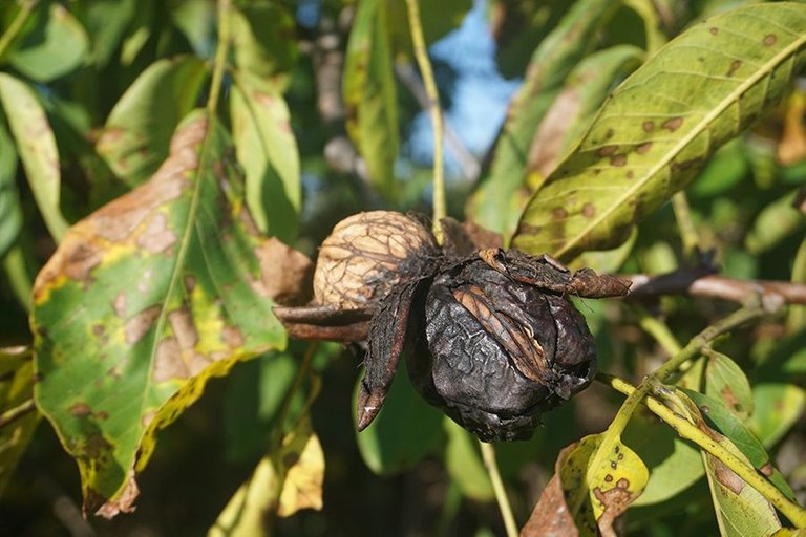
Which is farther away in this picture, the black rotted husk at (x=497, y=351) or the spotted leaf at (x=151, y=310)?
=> the spotted leaf
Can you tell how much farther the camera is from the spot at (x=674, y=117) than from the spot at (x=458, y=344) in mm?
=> around 40 mm
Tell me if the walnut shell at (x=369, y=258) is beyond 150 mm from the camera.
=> yep
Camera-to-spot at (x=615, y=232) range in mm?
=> around 305 mm
